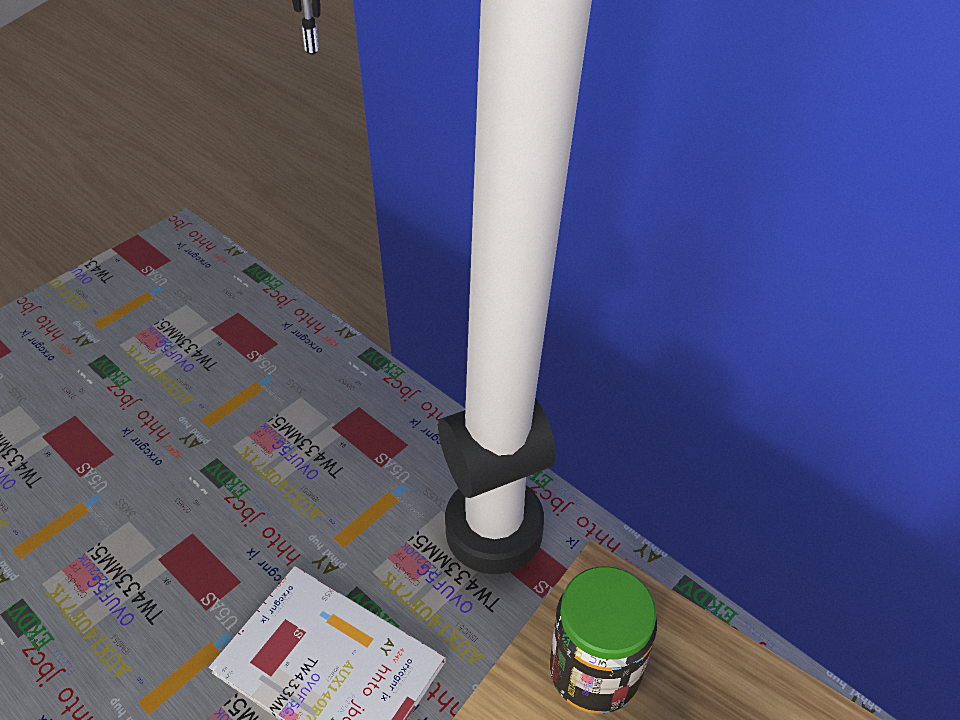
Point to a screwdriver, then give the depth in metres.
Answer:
[309,30], 0.954 metres

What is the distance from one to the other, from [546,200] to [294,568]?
49.0cm

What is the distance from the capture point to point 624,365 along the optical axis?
4.403ft

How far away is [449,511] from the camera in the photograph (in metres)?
0.88

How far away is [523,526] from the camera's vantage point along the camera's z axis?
2.838 ft

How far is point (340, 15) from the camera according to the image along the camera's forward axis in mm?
3082

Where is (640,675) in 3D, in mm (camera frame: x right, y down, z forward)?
(134, 264, 746)

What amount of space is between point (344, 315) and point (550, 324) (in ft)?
2.61

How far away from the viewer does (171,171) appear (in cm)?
246.8

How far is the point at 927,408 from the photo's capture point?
3.288 feet

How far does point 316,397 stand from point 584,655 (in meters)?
0.46

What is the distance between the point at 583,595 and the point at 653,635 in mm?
64

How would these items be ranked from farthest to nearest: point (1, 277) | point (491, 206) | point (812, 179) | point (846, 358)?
point (1, 277) → point (846, 358) → point (812, 179) → point (491, 206)

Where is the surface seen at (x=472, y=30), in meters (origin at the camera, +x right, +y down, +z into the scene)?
(-0.010, -0.433, 1.172)

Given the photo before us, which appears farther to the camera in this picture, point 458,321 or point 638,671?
point 458,321

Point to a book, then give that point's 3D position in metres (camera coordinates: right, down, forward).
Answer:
[325, 658], at (-0.138, 0.267, 0.799)

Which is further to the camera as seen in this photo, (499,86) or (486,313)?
(486,313)

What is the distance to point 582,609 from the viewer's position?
71.3 cm

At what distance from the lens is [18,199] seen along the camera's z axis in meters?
2.38
